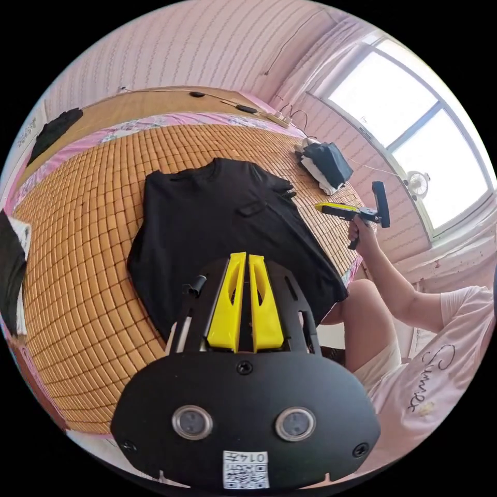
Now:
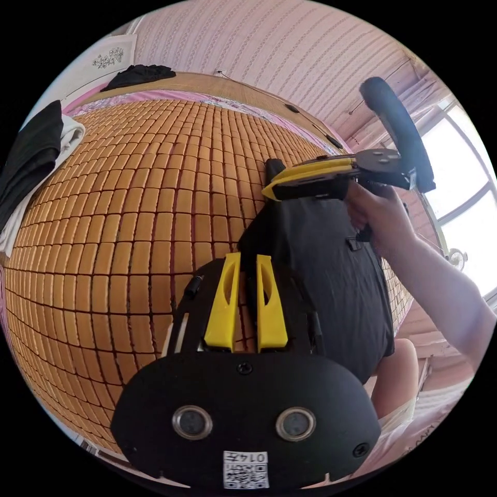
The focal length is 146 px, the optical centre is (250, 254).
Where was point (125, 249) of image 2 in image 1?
[79, 288]
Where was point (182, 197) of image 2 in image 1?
[94, 244]
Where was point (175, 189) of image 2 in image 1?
[90, 241]
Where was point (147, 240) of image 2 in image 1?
[86, 279]
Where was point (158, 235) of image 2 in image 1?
[90, 273]
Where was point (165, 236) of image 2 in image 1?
[93, 273]
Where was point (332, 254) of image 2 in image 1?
[213, 231]
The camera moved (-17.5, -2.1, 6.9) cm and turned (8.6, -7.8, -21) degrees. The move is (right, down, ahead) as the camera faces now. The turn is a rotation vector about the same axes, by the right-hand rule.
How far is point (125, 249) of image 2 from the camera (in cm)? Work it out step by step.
Match in image 1: (79, 288)
Lens distortion: too large to triangulate
Estimated depth ≈ 11.9 cm
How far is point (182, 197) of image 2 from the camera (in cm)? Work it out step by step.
Match in image 1: (94, 244)
Lens distortion: too large to triangulate
Estimated depth ≈ 16.6 cm
